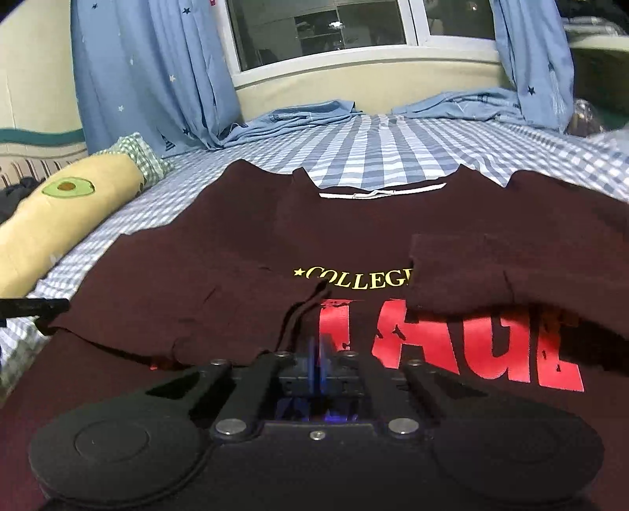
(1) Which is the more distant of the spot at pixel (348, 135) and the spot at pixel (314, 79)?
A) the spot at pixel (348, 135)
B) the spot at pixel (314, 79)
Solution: B)
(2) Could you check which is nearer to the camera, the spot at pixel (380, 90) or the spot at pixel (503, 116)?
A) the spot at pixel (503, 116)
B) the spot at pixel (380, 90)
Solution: A)
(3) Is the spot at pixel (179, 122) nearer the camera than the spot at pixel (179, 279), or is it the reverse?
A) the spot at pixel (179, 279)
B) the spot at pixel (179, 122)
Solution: A)
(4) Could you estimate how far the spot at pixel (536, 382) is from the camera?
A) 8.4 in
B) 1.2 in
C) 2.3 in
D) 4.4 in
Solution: D)
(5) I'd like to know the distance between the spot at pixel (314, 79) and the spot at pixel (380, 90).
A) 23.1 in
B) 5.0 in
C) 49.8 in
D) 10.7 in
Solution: D)
